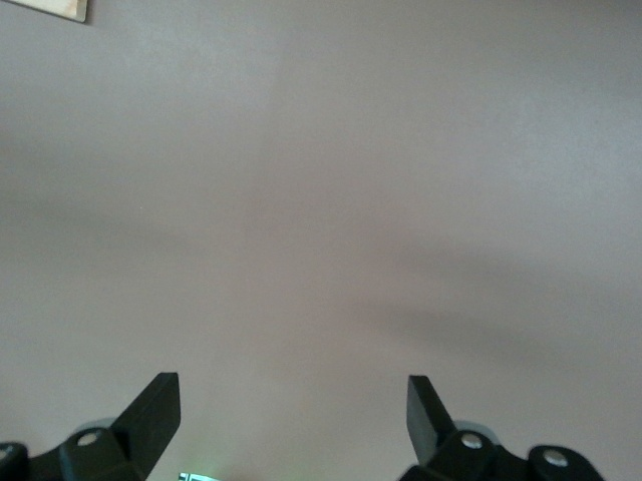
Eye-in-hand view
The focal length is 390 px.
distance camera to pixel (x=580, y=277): 0.51m
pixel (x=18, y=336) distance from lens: 0.58m
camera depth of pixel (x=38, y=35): 0.47m
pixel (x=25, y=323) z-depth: 0.57m
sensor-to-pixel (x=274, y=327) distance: 0.55m
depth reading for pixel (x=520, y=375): 0.55m
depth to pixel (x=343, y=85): 0.46m
